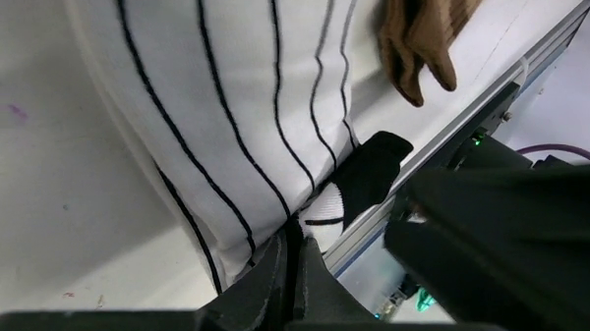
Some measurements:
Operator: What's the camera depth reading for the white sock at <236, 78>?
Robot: about 10.9 centimetres
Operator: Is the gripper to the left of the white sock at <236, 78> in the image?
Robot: no
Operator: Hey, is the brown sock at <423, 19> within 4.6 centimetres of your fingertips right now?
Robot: no
